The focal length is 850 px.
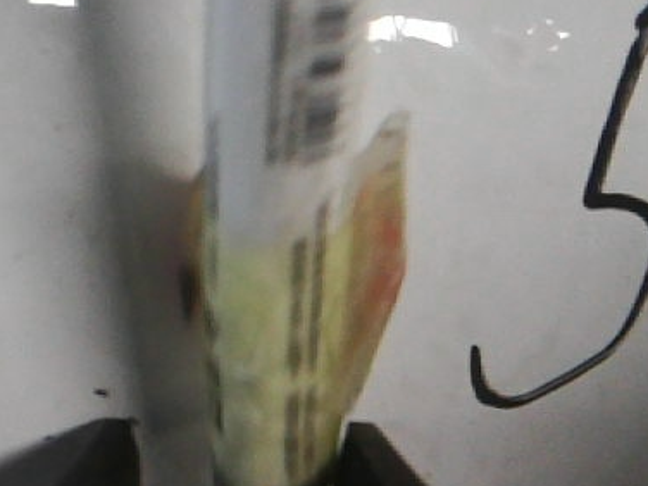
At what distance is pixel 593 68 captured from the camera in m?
0.136

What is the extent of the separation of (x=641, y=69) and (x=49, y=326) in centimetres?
10.0

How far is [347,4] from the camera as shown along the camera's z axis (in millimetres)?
103

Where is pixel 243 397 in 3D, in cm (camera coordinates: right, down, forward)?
(-0.9, 1.8, 9.8)

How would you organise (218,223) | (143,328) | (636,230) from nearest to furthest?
(218,223) < (143,328) < (636,230)

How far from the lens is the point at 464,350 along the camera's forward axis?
149 mm

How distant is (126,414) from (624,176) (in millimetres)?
92

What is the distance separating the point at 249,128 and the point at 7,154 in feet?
0.094

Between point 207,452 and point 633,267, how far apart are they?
86mm

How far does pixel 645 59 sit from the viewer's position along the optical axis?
0.141 m

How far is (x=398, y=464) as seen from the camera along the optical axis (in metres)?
0.108

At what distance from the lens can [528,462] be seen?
0.566 feet

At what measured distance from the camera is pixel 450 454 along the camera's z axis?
0.159m

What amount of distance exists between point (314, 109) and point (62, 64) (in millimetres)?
29

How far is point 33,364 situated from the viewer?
0.106m

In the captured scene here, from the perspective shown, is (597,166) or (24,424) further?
(597,166)

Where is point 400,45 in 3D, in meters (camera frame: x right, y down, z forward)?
(0.010, -0.027, 0.116)

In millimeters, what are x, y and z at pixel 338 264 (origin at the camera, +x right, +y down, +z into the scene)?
(2, 2, 96)

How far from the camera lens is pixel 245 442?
0.101 meters

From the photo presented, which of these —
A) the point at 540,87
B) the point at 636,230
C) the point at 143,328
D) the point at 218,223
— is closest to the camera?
the point at 218,223

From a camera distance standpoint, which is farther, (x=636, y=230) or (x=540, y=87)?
(x=636, y=230)

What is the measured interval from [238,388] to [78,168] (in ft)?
0.105

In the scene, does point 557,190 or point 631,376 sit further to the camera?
point 631,376
